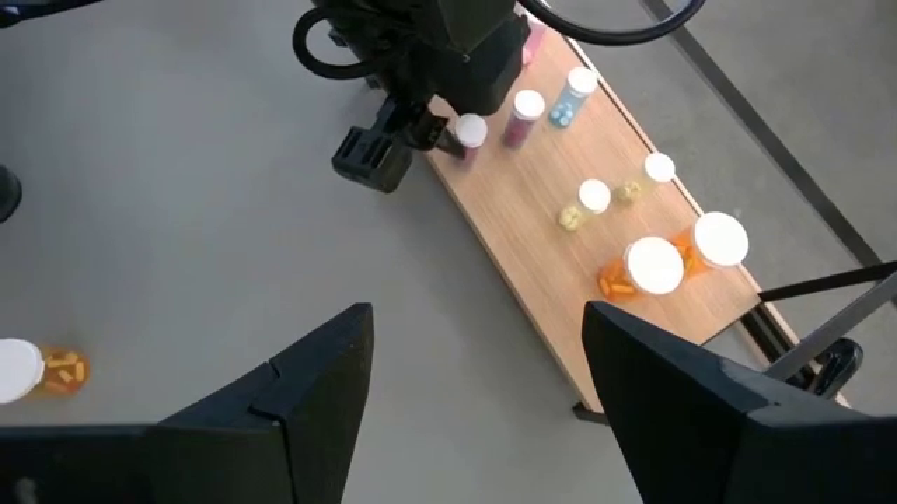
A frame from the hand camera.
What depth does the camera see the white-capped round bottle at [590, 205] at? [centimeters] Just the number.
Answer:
36.2
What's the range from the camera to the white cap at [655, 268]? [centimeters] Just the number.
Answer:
34.6
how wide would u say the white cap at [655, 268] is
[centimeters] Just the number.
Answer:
4.4
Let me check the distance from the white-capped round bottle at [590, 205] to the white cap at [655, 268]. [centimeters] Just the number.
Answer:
6.8
